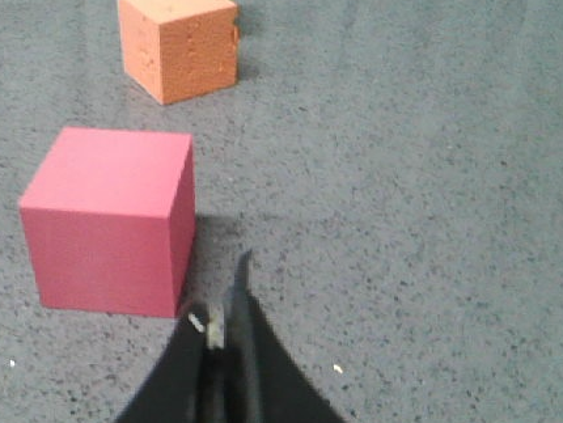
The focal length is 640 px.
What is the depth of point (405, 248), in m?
0.320
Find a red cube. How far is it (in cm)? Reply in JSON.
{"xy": [106, 207], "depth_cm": 25.6}
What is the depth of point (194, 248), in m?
0.323
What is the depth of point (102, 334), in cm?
27.9
